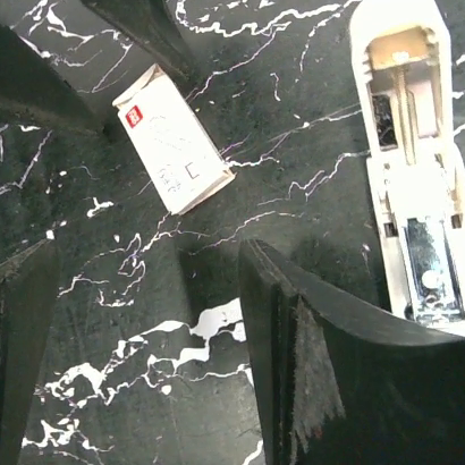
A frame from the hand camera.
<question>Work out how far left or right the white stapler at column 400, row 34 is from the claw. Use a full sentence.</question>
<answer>Lining my fingers up with the white stapler takes a sideways move of 6.4 cm to the right.</answer>
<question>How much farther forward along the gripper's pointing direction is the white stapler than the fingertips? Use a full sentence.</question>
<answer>In the gripper's forward direction, the gap from the tips to the white stapler measures 1.6 cm.</answer>
